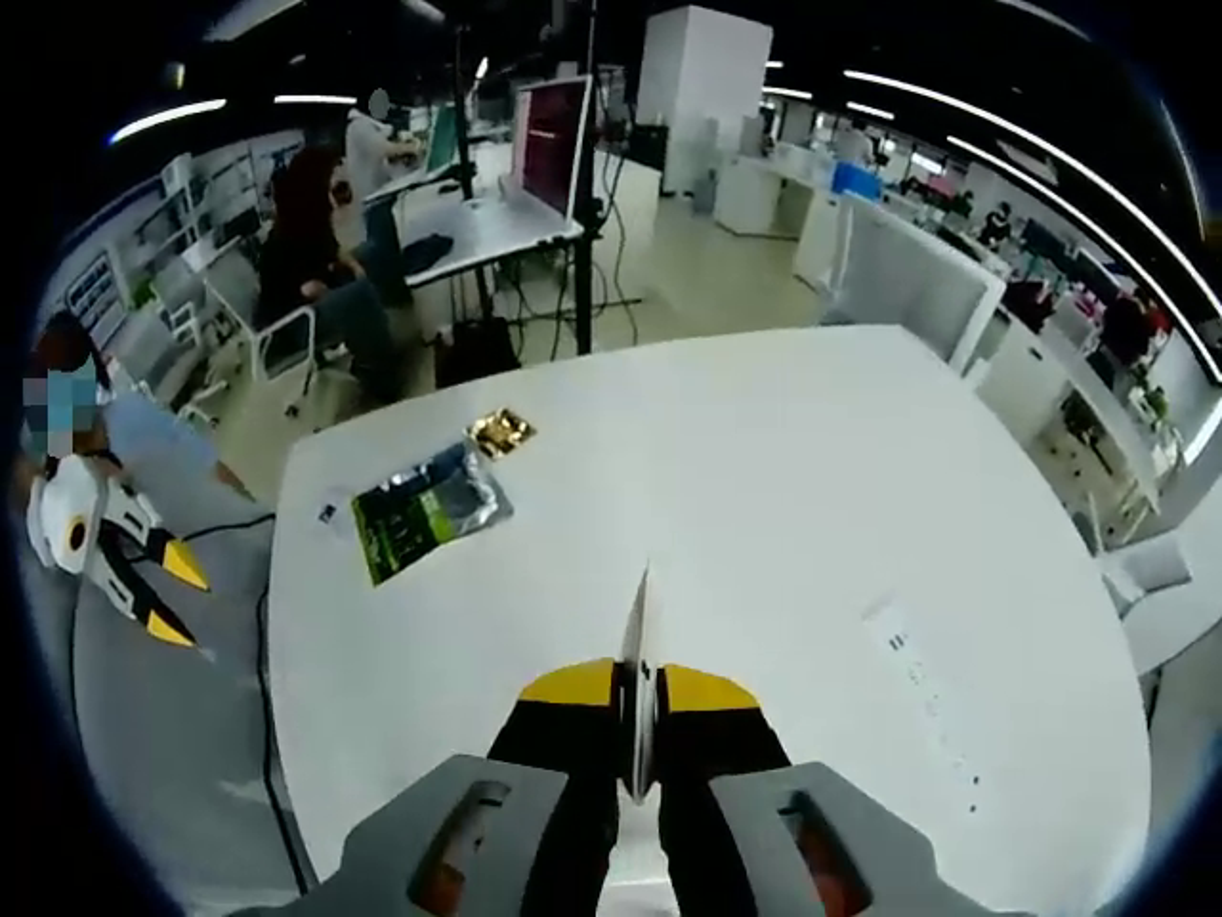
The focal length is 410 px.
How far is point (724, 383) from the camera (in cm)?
51.1
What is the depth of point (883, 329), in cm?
69.2
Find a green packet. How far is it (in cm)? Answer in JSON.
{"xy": [426, 511], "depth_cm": 35.7}
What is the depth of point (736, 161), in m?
2.603
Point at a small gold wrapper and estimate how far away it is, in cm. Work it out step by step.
Position in the image: (503, 430)
Endpoints: (478, 446), (520, 418)
Size in pixels = √((520 - 478)² + (446 - 418)²) = 50 px
Actual size ≈ 5.6 cm
Depth = focal length · actual size / size in pixels = 410 · 5.6 / 50 = 45.9 cm
